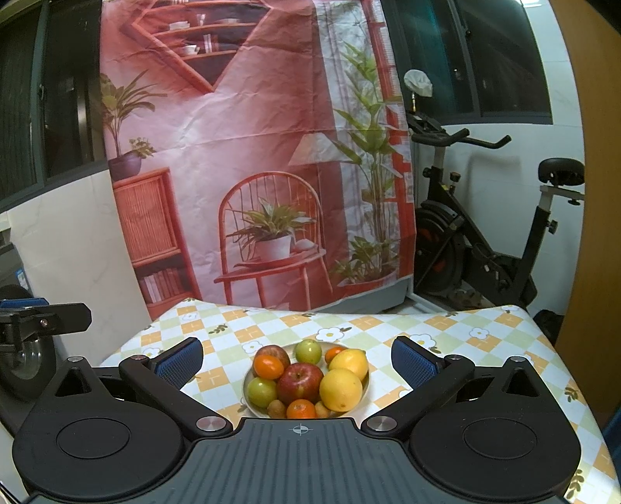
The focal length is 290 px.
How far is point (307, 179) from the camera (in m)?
1.070
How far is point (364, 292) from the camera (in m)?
1.333
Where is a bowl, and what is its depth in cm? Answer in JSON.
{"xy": [248, 399], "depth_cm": 38.9}
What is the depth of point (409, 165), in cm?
122.4
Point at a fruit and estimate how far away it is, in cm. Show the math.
Location: (301, 381)
Endpoints: (276, 387), (322, 379)
Span in the image = sqrt((322 - 276)^2 + (387 - 379)^2) = 47 px
True span ≈ 6.3 cm
Depth = focal length * true span / span in the image = 290 * 6.3 / 47 = 38.9 cm
